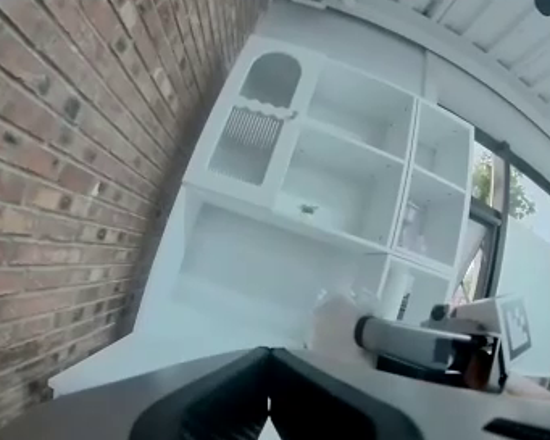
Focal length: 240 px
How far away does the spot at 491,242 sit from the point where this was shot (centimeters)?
About 148.4 cm.
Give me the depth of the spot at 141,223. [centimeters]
About 78.9 cm.
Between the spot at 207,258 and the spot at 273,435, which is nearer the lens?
The spot at 273,435.
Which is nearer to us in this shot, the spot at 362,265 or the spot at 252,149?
The spot at 252,149.
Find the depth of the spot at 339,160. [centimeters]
About 94.6 cm.
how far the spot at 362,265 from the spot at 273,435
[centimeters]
About 67.3 cm.
